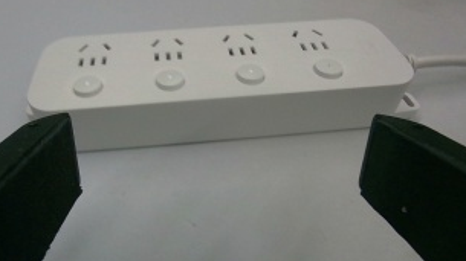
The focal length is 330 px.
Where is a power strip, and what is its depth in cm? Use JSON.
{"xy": [220, 83], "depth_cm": 17.3}
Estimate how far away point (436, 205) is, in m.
0.071
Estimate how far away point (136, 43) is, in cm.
19.9
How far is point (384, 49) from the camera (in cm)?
18.9
